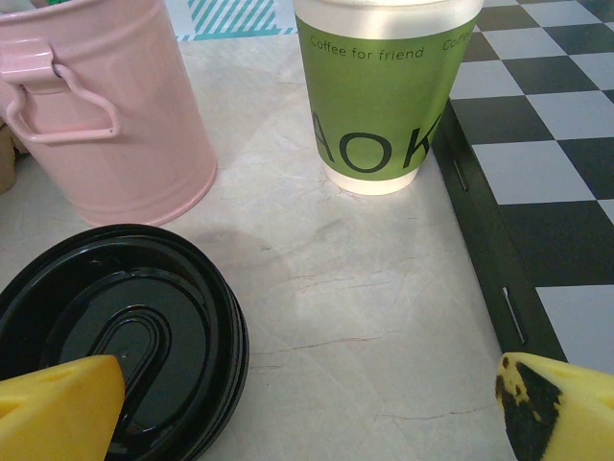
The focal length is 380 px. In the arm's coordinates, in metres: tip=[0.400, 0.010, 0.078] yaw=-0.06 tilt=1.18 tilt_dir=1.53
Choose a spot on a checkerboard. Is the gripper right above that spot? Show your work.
Checkerboard: pixel (556, 144)
Where the gripper would land: (317, 439)
Gap right in the picture ≈ 0.118 m
Gap up in the picture ≈ 0.113 m
Picture right, in the arm's axes = (cos(yaw), sin(yaw)) = (cos(-0.06), sin(-0.06)) = (0.998, -0.060)
Picture up, in the arm's axes = (-sin(yaw), cos(yaw)) = (0.060, 0.998)
Move = gap right · picture right + gap up · picture up = 0.118 · (0.998, -0.060) + 0.113 · (0.060, 0.998) = (0.125, 0.106) m
Target = tip + move = (0.400, 0.010) + (0.125, 0.106) = (0.525, 0.116) m
Length of the move = √(0.125² + 0.106²) = 0.164 m
Lined up (within 0.02 m)? 0.164 ≥ 0.02, so no
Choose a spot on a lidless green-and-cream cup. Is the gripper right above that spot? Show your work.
Lidless green-and-cream cup: pixel (389, 91)
Where the gripper would land: (317, 439)
Gap right in the picture ≈ 0.036 m
Gap up in the picture ≈ 0.116 m
Picture right, in the arm's axes = (cos(yaw), sin(yaw)) = (cos(-0.06), sin(-0.06)) = (0.998, -0.060)
Picture up, in the arm's axes = (-sin(yaw), cos(yaw)) = (0.060, 0.998)
Move = gap right · picture right + gap up · picture up = 0.036 · (0.998, -0.060) + 0.116 · (0.060, 0.998) = (0.043, 0.114) m
Target = tip + move = (0.400, 0.010) + (0.043, 0.114) = (0.443, 0.124) m
Length of the move = √(0.043² + 0.114²) = 0.122 m
Lined up (within 0.02 m)? 0.122 ≥ 0.02, so no
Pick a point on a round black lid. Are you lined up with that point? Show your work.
Round black lid: pixel (115, 336)
Where the gripper would land: (317, 439)
Gap right in the picture ≈ -0.076 m
Gap up in the picture ≈ 0.030 m
Picture right, in the arm's axes = (cos(yaw), sin(yaw)) = (cos(-0.06), sin(-0.06)) = (0.998, -0.060)
Picture up, in the arm's axes = (-sin(yaw), cos(yaw)) = (0.060, 0.998)
Move = gap right · picture right + gap up · picture up = -0.076 · (0.998, -0.060) + 0.030 · (0.060, 0.998) = (-0.074, 0.034) m
Target = tip + move = (0.400, 0.010) + (-0.074, 0.034) = (0.326, 0.044) m
Length of the move = √((-0.074)² + 0.034²) = 0.081 m
Lined up (within 0.02 m)? 0.081 ≥ 0.02, so no
